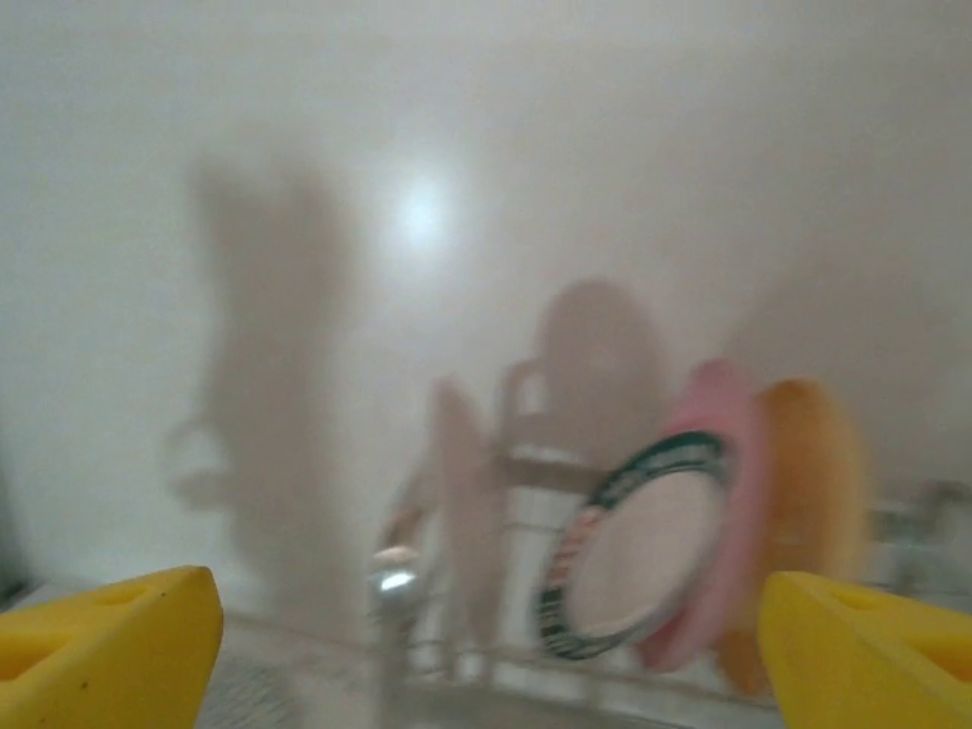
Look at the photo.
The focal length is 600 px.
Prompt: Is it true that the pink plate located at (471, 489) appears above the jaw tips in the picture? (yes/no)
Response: Yes.

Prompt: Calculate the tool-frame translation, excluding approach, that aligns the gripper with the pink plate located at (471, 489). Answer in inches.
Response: It's 0.5 in left and 6.0 in down in the gripper's frame.

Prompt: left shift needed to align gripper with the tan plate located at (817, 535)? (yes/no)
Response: No

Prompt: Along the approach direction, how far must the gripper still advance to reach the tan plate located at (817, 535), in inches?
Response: About 6.4 in.

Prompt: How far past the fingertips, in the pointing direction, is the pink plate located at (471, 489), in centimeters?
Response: Close to 23.8 cm.

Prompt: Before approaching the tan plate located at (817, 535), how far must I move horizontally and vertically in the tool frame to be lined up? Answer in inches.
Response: The in-plane displacement from the gripper axis to the tan plate located at (817, 535) amounts to 6.3 in right and 4.9 in down.

